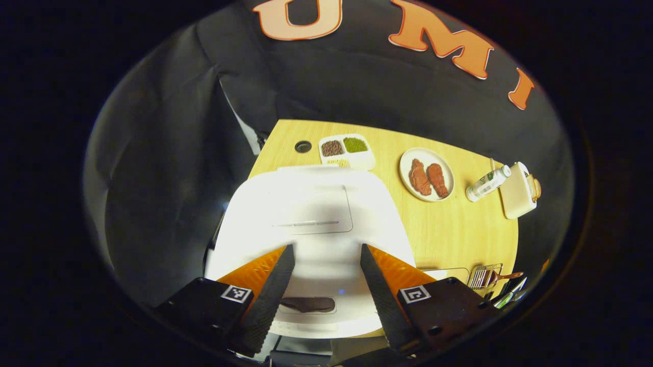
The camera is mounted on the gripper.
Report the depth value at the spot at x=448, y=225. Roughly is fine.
Around 0.38 metres.
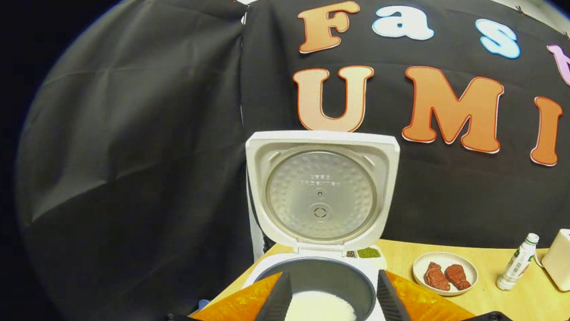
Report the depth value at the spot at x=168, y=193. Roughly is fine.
Around 0.70 metres.
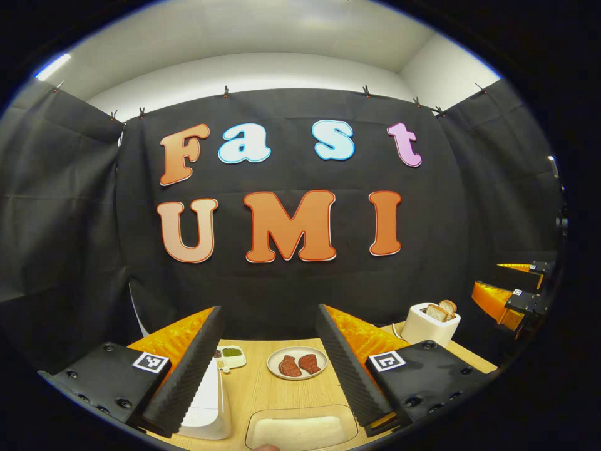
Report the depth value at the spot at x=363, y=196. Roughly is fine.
Around 0.80 metres.
